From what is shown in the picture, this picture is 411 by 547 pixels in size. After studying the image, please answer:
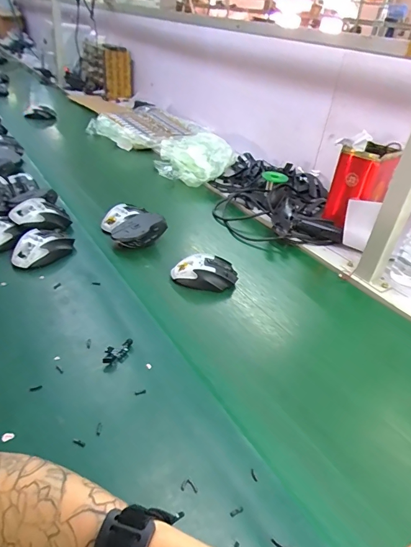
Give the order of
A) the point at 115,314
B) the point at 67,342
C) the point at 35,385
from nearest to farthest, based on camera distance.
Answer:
the point at 35,385 → the point at 67,342 → the point at 115,314

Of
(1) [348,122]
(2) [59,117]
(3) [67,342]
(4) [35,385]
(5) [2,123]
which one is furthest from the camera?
(2) [59,117]

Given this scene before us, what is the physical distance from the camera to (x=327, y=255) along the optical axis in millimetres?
820

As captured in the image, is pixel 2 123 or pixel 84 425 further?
pixel 2 123

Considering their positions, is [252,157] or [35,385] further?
[252,157]

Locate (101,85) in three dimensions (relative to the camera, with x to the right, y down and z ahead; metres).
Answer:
(-0.487, -0.882, 1.756)

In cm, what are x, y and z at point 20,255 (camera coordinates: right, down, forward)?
(-31.9, -3.2, 64.8)

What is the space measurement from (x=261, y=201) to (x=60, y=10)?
1432mm

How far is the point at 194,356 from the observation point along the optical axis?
527 millimetres

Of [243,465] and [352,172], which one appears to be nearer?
[243,465]

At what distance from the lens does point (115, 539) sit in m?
0.246

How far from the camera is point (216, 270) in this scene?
2.166 feet

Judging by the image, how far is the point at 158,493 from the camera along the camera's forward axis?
1.210ft

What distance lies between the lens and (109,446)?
407 mm

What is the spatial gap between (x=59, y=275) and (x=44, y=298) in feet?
0.220

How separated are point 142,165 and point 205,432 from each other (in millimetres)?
1021

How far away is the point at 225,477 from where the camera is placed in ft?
1.276

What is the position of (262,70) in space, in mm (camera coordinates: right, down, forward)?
(191, -684, 1262)

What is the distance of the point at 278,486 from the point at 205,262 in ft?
1.242

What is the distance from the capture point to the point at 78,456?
1.293ft

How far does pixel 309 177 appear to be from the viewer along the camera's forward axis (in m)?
1.058

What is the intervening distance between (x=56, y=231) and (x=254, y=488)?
0.541m

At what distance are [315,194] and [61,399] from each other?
0.794 metres
